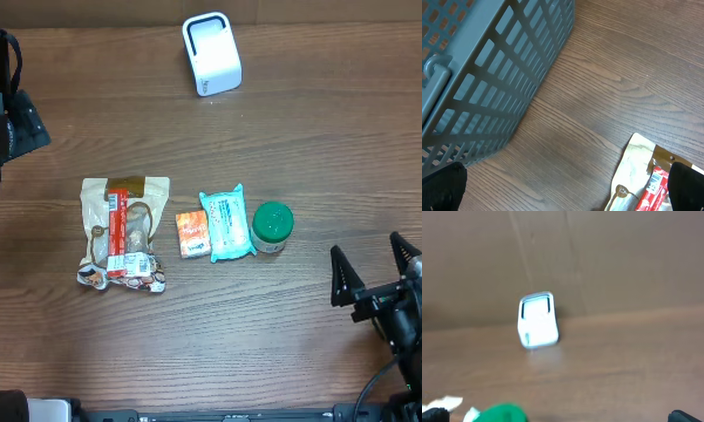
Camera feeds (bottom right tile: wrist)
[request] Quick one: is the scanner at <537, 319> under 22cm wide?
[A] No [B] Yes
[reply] B
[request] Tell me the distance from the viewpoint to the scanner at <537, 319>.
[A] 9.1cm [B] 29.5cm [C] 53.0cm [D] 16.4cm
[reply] C
